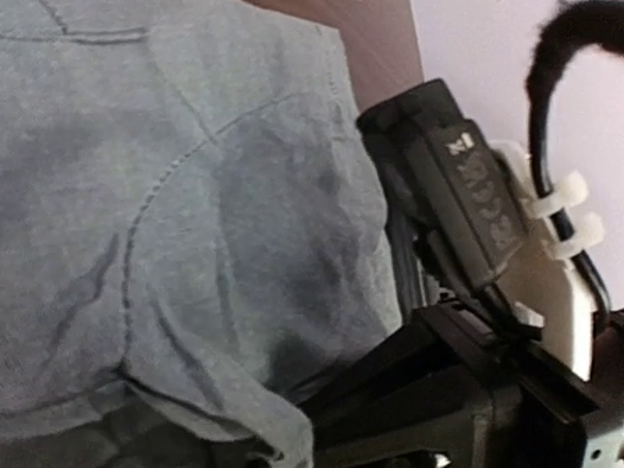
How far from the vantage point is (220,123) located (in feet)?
0.399

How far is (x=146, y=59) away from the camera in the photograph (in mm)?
99

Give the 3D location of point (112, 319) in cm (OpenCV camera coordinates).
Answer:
(-3.7, 1.6, 8.1)

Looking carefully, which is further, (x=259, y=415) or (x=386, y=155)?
(x=386, y=155)

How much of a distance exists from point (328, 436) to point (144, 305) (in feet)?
0.222

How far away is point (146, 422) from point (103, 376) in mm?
21

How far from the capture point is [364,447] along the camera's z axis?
0.117 metres

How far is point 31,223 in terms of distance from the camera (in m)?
0.069

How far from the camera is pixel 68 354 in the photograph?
74mm

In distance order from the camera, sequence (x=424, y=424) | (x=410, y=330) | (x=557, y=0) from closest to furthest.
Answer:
(x=424, y=424), (x=410, y=330), (x=557, y=0)

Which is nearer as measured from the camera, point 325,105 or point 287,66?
point 287,66

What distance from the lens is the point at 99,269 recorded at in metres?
0.081

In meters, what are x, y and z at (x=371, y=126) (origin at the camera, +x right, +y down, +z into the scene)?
(0.016, -0.028, 0.121)

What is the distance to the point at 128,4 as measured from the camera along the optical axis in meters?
0.100

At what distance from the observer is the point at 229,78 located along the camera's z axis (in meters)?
0.128

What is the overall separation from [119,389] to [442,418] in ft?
0.253

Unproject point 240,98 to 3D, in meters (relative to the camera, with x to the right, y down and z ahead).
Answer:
(-0.021, -0.040, 0.133)

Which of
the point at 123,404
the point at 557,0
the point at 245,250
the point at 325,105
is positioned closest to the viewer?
the point at 123,404

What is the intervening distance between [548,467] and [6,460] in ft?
0.394

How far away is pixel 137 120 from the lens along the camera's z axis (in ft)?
0.306

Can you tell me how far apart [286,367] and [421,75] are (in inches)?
17.72

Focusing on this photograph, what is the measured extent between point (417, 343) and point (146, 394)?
0.090 metres
